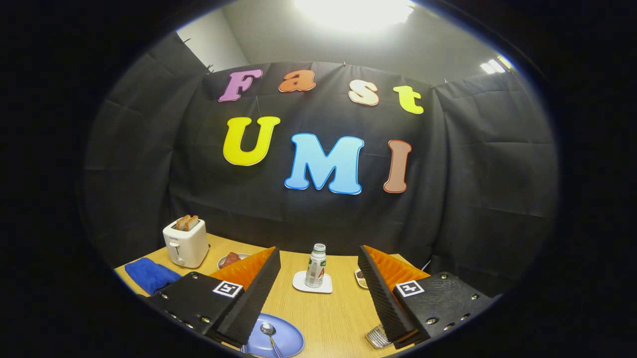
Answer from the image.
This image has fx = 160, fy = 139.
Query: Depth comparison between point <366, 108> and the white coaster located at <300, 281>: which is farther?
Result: point <366, 108>
